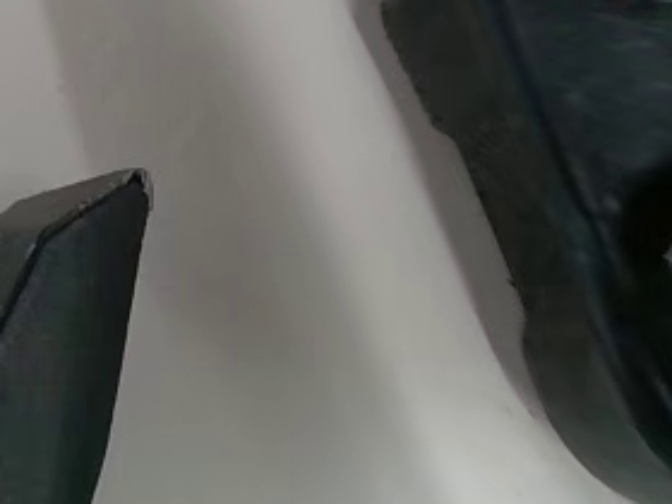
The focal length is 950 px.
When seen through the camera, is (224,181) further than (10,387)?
Yes

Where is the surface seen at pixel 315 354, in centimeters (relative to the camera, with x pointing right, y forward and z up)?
(-0.2, 11.7, -1.2)

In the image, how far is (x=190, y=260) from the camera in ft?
0.372

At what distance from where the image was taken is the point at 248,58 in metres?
0.121

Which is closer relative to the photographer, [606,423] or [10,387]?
[10,387]

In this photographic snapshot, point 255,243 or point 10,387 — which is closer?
point 10,387

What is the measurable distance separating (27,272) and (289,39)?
0.058 metres

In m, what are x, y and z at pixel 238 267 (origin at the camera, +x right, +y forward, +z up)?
(-0.011, 0.115, -0.002)

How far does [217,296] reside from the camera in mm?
113

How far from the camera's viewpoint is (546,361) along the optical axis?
0.392 ft

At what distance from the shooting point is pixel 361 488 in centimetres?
11.6

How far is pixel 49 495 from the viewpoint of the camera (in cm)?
7.6

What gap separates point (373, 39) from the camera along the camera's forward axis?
0.127 meters

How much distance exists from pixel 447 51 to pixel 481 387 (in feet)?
0.142

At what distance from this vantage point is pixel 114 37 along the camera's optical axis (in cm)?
11.4

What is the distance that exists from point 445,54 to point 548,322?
0.035m

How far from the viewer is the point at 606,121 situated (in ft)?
0.361

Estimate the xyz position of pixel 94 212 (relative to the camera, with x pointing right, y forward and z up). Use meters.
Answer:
(-0.023, 0.093, 0.004)

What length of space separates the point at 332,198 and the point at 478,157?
0.019 metres
